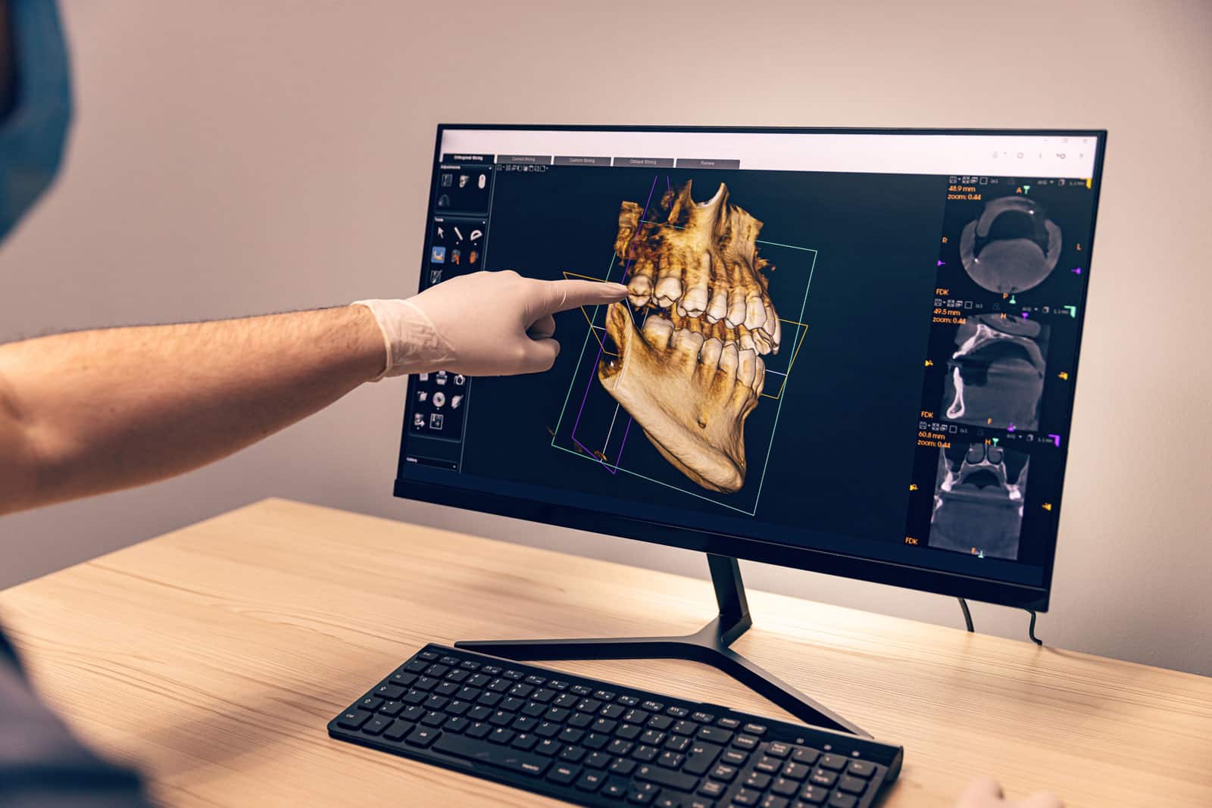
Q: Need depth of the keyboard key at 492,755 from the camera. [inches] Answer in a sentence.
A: The distance between the lens and the keyboard key at 492,755 is 32.8 in.
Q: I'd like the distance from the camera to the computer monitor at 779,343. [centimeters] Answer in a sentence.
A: Seen from the camera, the computer monitor at 779,343 lies at a depth of 97.7 cm.
